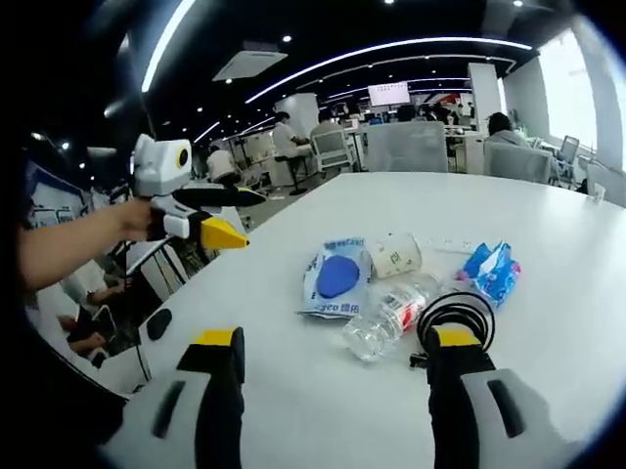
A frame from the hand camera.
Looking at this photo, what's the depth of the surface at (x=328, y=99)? approx. 505.0 centimeters
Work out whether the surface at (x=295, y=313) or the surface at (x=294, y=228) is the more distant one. the surface at (x=294, y=228)
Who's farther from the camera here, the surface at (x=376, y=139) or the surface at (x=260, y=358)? the surface at (x=376, y=139)
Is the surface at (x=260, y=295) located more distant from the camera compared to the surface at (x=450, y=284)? yes
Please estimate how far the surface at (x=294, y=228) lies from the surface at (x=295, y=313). approx. 38.4 centimeters
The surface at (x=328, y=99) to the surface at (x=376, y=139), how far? approx. 526.3 centimeters
